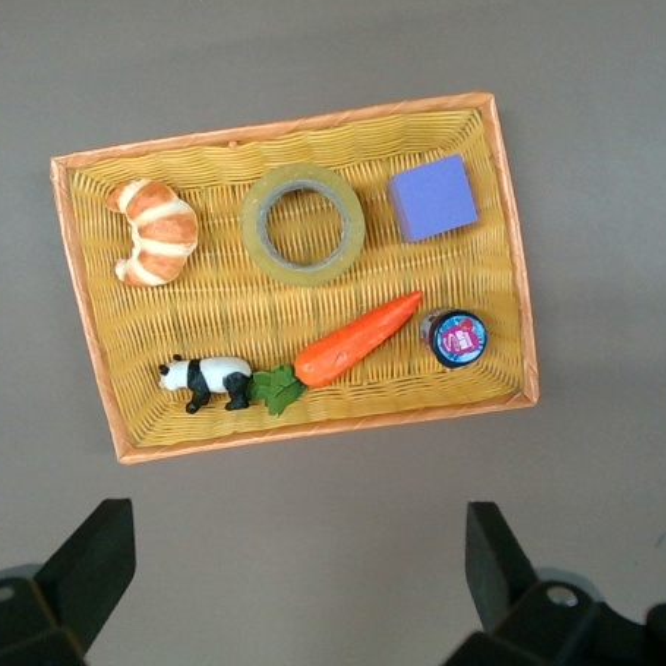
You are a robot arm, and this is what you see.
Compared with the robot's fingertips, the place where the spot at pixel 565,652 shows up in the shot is lower.
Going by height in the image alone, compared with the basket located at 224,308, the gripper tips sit lower.
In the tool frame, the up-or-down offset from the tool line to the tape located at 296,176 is 160 millimeters up.
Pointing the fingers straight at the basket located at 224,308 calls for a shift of 102 millimeters left and 39 millimeters up.
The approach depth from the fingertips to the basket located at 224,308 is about 412 millimeters.
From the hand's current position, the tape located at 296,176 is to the left.
